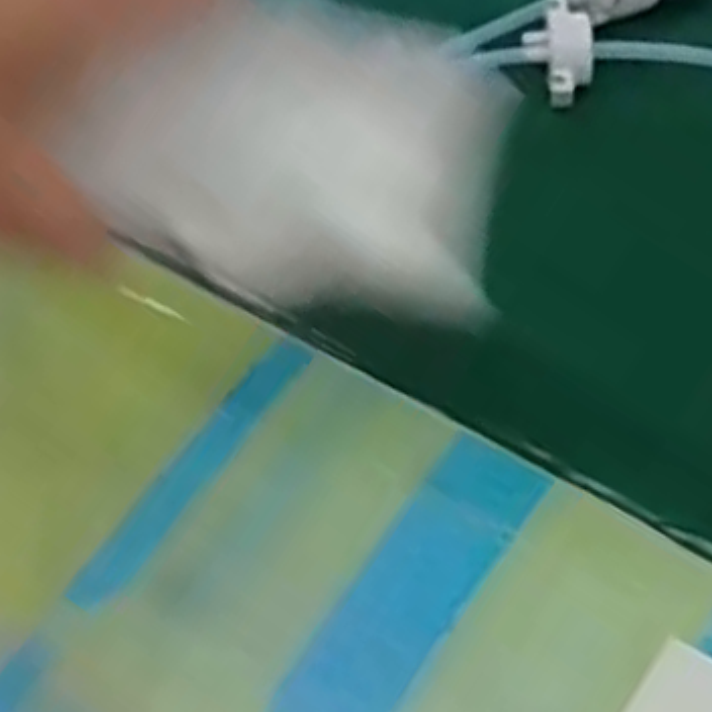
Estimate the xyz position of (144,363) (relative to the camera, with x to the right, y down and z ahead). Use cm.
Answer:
(-7.1, 0.3, 44.2)

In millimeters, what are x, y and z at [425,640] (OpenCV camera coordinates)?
(20, 81, 368)

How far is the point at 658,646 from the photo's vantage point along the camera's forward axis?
14.14 inches

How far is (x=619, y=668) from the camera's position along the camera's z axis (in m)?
0.357

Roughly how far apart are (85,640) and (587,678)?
141 millimetres

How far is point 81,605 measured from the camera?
377 millimetres

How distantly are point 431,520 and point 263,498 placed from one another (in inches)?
2.02

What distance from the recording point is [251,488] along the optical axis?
1.300 ft

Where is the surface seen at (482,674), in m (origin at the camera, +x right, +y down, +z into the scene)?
(0.035, 0.089, 0.360)

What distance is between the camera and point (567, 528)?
15.09 inches

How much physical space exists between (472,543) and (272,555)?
5.9 centimetres

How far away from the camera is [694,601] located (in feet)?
1.203

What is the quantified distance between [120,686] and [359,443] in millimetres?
102

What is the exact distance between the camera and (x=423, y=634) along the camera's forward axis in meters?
0.369

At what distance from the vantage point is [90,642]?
14.50 inches

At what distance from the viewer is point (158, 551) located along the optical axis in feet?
1.266
